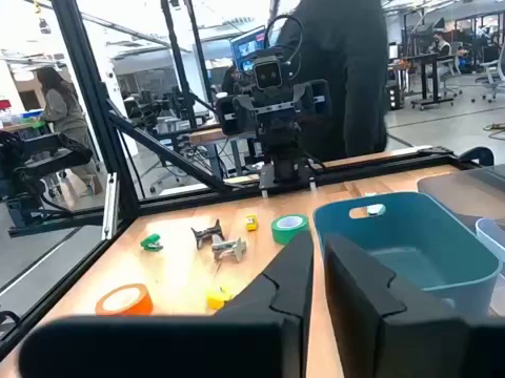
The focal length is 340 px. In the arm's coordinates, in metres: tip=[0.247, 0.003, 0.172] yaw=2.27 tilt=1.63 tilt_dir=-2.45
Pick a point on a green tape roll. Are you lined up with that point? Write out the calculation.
Green tape roll: pixel (289, 225)
Where the gripper would land if lowered straight down: below the image
Gap right in the image ≈ -0.036 m
Gap up in the image ≈ 0.394 m
Image right, in the arm's axes = (cos(yaw), sin(yaw)) = (cos(2.27), sin(2.27)) = (-0.644, 0.765)
Image up, in the arm's axes = (-sin(yaw), cos(yaw)) = (-0.765, -0.644)
Move = gap right × image right + gap up × image up = -0.036 × (-0.644, 0.765) + 0.394 × (-0.765, -0.644) = (-0.278, -0.281) m
Goal = tip + move = (0.247, 0.003) + (-0.278, -0.281) = (-0.031, -0.278) m
Distance to move = √((-0.278)² + (-0.281)²) = 0.395 m
Lined up (within 0.02 m)? 0.395 ≥ 0.02, so no
